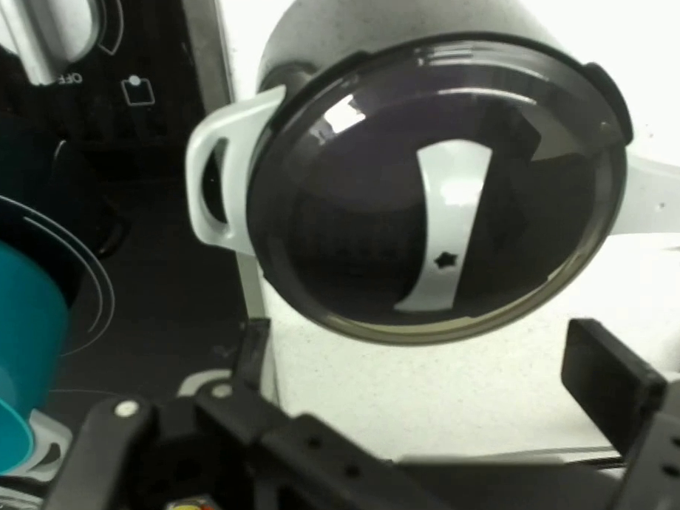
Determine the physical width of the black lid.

108 mm

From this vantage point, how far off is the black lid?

136 mm

